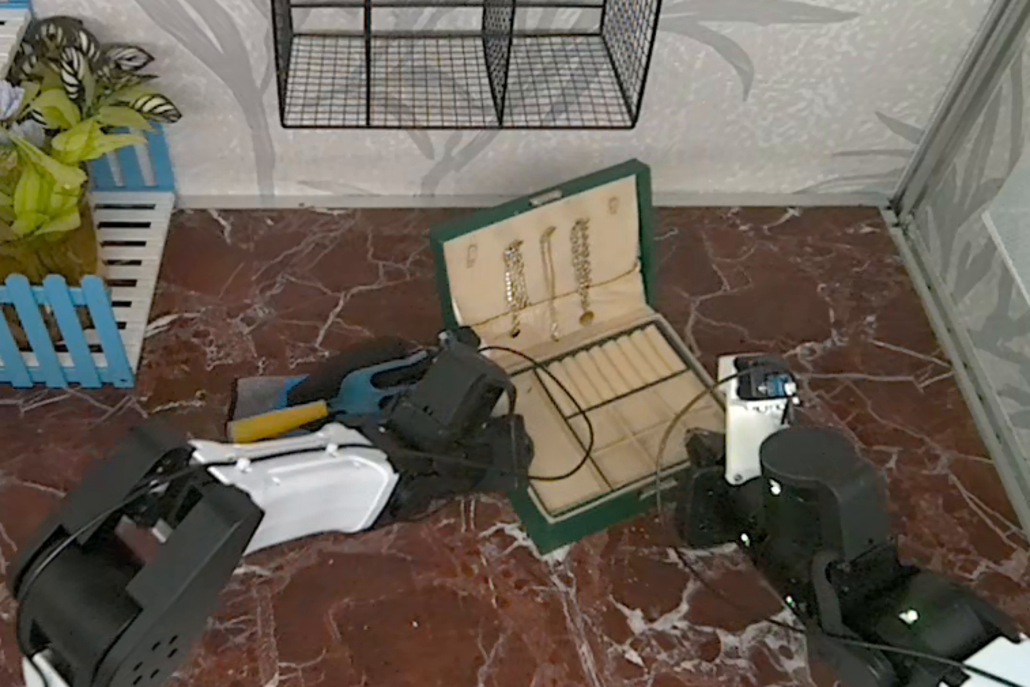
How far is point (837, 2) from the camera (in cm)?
107.1
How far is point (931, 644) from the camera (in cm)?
55.9
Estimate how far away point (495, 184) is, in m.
1.237
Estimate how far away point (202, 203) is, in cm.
124.3
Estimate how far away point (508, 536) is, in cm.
95.2
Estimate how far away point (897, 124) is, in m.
1.192
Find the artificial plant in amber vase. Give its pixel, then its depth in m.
(30, 147), 0.899 m
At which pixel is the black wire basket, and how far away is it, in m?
(392, 11), 1.075 m
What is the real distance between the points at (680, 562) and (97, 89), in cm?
72.5
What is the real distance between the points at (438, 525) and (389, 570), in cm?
6.3
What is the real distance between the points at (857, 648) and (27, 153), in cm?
75.2
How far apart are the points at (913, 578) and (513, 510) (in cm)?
41.3
